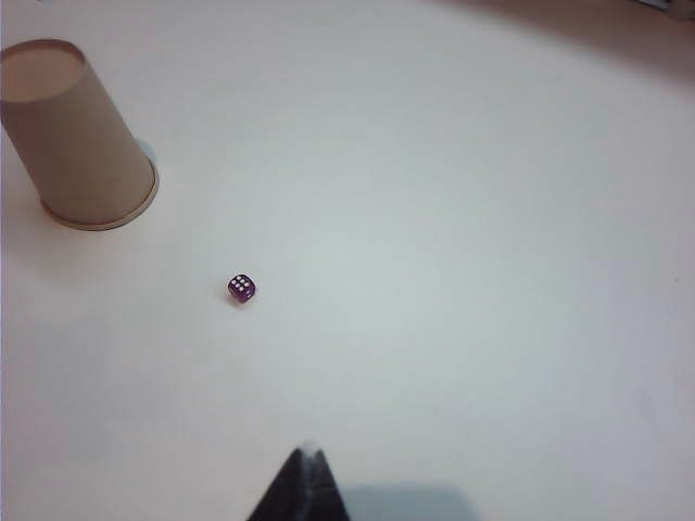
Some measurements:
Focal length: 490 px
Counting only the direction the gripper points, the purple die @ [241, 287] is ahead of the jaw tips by 17.5 centimeters.
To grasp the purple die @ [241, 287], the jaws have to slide left.
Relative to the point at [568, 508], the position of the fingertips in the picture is higher.
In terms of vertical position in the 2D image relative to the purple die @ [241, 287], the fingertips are further down.
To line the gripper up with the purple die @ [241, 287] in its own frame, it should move 6.1 centimeters left and 8.4 centimeters down.
